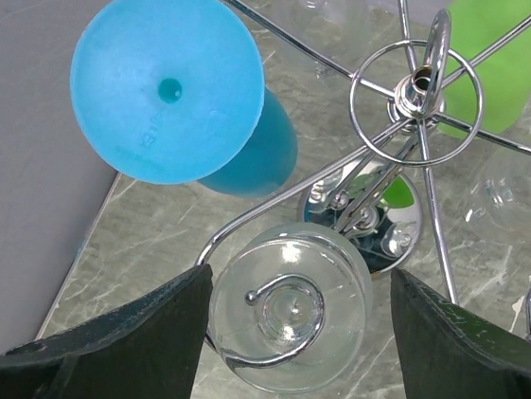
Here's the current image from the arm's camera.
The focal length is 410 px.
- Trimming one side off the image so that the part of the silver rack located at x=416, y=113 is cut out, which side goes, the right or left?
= right
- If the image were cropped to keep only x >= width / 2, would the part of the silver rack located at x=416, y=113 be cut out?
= no
